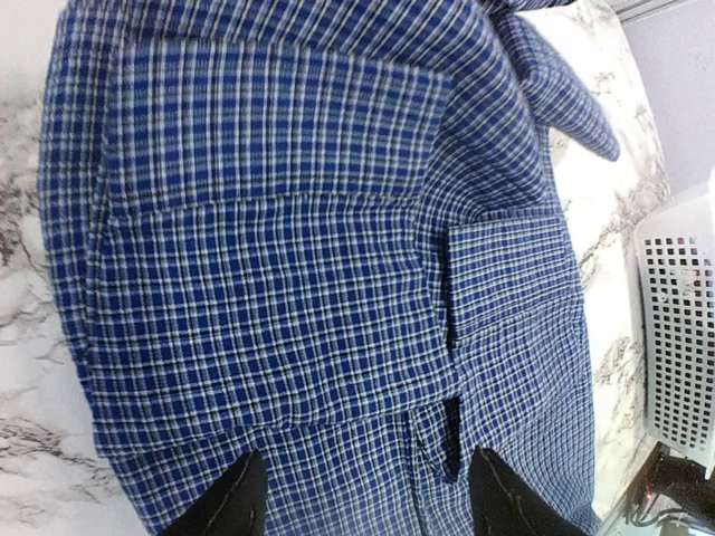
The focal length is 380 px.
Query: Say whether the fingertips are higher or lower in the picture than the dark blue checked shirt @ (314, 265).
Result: The fingertips are lower in the picture.
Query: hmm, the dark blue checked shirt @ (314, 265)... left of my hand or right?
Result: I'd say left.
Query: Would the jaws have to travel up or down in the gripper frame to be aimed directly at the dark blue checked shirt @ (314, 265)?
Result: Move the gripper up.
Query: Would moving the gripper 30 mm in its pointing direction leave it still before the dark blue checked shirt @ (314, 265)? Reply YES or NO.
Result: YES
